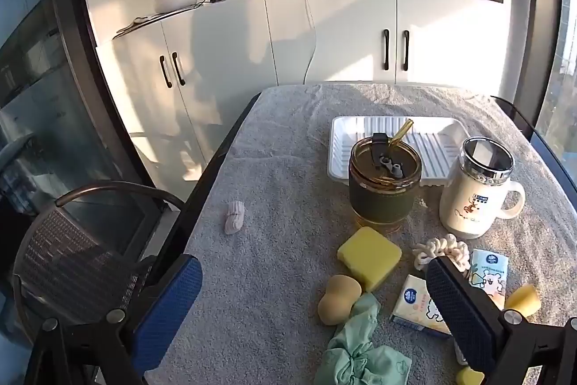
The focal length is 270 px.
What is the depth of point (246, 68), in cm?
83.4
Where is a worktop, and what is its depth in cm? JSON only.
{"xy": [271, 180], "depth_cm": 46.7}
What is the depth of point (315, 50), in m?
0.773
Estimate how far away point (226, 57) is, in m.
0.810
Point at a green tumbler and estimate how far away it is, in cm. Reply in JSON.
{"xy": [384, 185], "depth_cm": 29.1}
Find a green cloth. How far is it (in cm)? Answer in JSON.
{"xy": [358, 363], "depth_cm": 21.1}
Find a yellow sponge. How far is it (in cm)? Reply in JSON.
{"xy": [368, 259], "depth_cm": 30.9}
